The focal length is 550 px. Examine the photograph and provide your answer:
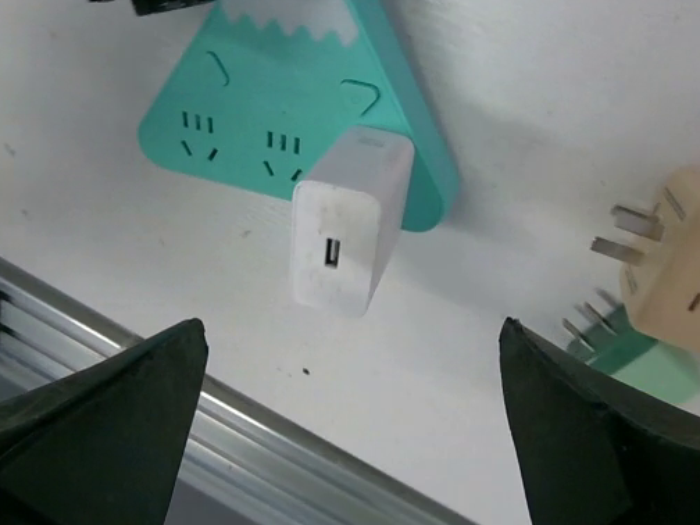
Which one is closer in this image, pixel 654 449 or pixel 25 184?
pixel 654 449

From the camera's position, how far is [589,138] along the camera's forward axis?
232mm

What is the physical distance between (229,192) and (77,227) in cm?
11.8

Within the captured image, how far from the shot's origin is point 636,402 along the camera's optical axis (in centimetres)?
8.8

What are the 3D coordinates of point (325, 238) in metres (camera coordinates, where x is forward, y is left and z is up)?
(0.181, 0.008, 0.008)

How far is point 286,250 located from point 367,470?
0.501ft

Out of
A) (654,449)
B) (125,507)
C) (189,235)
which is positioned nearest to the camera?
(654,449)

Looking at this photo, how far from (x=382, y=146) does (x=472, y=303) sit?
0.109 metres

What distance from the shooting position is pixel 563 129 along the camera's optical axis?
23.4 cm

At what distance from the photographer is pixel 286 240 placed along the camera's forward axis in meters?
0.302

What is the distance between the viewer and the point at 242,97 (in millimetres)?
239

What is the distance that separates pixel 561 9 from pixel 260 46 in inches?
4.85

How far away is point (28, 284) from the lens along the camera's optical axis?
0.384 meters

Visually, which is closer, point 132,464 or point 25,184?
point 132,464

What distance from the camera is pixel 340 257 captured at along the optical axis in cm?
18.3

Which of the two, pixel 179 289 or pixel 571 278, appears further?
pixel 179 289

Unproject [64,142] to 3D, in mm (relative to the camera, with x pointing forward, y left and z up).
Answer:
(326, 168, 71)

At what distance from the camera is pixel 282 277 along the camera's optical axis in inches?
12.29

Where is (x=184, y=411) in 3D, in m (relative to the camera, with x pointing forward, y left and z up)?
(0.134, 0.041, -0.037)

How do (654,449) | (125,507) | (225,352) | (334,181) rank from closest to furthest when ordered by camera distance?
(654,449), (125,507), (334,181), (225,352)

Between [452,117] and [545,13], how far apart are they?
56mm

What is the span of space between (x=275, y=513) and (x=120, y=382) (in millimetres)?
321

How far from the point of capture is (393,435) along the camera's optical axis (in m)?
0.329
